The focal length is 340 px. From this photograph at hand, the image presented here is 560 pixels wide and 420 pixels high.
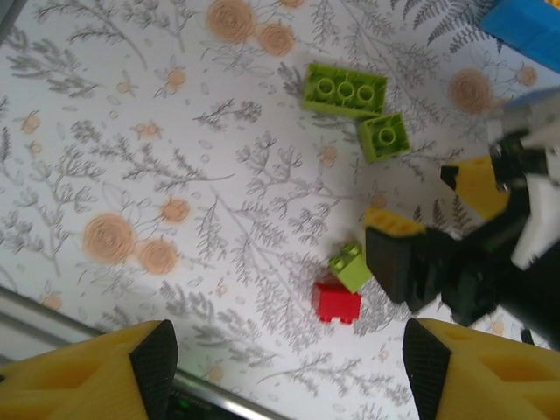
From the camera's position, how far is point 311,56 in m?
0.286

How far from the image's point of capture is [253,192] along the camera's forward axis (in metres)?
0.279

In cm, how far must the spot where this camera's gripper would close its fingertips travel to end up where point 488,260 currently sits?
12.9

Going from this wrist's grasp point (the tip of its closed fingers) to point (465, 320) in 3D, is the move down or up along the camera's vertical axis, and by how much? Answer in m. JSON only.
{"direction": "down", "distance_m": 0.031}

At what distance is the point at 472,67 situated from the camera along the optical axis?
0.300 meters

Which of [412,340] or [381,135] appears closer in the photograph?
[412,340]

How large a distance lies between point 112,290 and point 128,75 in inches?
6.74

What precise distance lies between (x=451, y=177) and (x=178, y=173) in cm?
22.1

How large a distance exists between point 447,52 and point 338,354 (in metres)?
0.278

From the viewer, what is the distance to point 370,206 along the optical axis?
0.947ft

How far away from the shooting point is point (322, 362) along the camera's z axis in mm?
283

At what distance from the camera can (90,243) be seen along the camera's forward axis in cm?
26.6

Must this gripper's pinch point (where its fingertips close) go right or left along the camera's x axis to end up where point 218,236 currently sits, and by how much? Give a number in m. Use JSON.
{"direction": "left", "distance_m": 0.054}

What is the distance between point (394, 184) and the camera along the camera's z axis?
0.955 ft

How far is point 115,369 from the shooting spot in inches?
2.55

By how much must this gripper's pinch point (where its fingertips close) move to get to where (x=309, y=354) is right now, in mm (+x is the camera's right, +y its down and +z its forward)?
(20, 85, 188)

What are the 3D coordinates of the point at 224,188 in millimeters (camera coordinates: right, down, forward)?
(-47, -18, 277)

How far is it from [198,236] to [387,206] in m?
0.160

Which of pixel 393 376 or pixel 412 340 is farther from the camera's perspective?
pixel 393 376

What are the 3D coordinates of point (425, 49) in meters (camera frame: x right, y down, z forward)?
(0.125, -0.141, 0.296)

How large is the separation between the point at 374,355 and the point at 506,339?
0.770 feet

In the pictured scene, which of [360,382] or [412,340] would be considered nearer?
[412,340]

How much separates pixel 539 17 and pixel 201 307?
1.101 feet

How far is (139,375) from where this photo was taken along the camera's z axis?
72mm

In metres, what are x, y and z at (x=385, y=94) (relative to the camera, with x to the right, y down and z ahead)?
(0.080, -0.091, 0.267)
